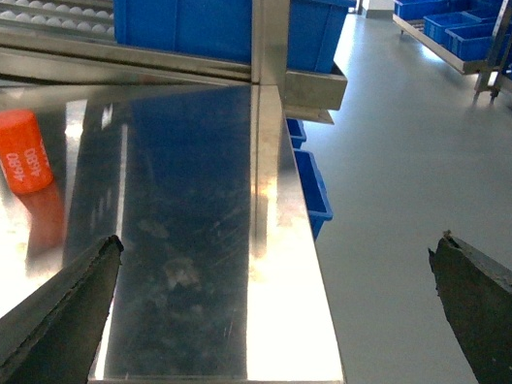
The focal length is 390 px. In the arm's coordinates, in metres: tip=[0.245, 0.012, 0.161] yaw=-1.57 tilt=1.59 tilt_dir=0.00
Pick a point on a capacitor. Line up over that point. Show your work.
Capacitor: at (19, 150)
Spot straight below the gripper: below the image
Error right in the image: about -0.244 m
Error up in the image: about 0.281 m
Image right, in the arm's axes = (cos(yaw), sin(yaw)) = (cos(-1.57), sin(-1.57)) = (0.001, -1.000)
Image up, in the arm's axes = (-sin(yaw), cos(yaw)) = (1.000, 0.001)
Move = error right * image right + error up * image up = -0.244 * (0.001, -1.000) + 0.281 * (1.000, 0.001) = (0.281, 0.244) m
New position = tip + move = (0.245, 0.012) + (0.281, 0.244) = (0.526, 0.256) m
Distance to move = sqrt(0.281^2 + 0.244^2) = 0.372 m
Lined up to begin with (within 0.02 m)? 0.372 >= 0.02, so no
